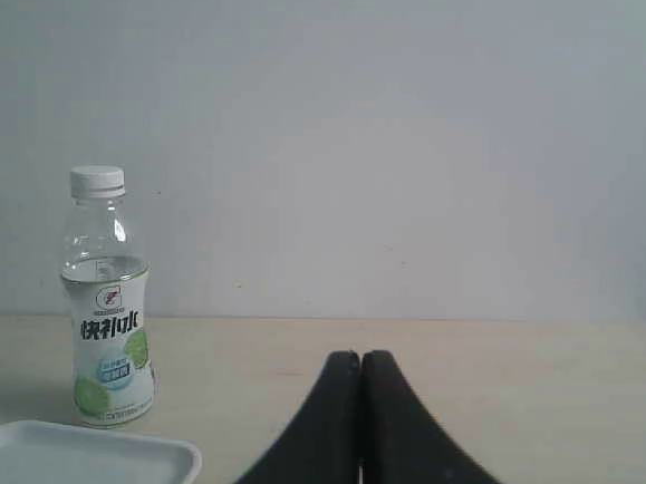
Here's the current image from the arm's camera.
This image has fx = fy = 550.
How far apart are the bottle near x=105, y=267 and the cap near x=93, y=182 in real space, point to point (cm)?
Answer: It comes to 7.3cm.
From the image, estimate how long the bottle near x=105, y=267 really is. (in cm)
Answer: I make the bottle near x=105, y=267 about 23.5cm.
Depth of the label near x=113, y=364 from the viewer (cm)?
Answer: Roughly 48.3cm from the viewpoint.
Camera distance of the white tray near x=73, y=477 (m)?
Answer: The depth is 0.444m.
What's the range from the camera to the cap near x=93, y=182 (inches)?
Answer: About 17.0in.
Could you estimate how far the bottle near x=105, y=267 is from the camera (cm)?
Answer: Roughly 46.0cm from the viewpoint.
